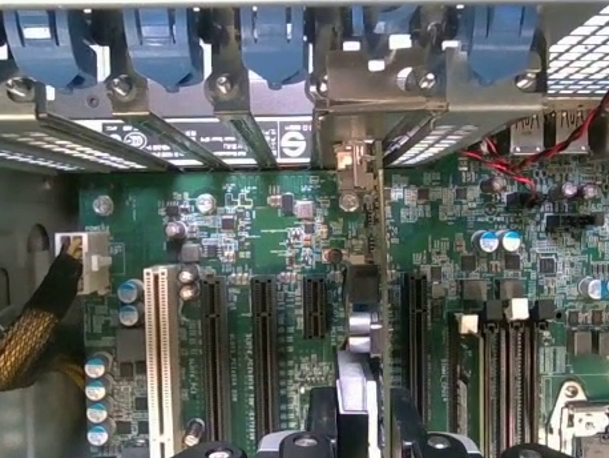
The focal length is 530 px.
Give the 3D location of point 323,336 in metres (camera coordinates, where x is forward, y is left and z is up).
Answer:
(0.213, -0.008, -0.044)

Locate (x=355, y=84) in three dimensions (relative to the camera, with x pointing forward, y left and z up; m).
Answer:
(0.106, -0.010, 0.029)

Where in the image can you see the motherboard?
(297, 252)

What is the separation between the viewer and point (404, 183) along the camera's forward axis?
21.5cm

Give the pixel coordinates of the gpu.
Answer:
(358, 417)

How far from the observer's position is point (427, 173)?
0.215 m

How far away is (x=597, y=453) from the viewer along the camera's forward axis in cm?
21.4

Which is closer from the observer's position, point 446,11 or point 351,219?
point 446,11

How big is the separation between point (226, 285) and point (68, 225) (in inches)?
2.76

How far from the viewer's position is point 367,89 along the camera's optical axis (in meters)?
0.106

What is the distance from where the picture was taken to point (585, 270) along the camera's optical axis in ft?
0.706

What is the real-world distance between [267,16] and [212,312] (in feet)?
0.471

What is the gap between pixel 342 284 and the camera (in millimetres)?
215

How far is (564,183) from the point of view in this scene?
0.211 m

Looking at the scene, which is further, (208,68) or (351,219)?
(351,219)

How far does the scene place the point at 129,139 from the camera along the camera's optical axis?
0.142m

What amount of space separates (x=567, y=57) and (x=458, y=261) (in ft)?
0.327

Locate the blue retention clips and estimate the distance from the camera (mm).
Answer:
[164, 44], 92 mm

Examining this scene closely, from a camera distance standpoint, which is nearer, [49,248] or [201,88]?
[201,88]
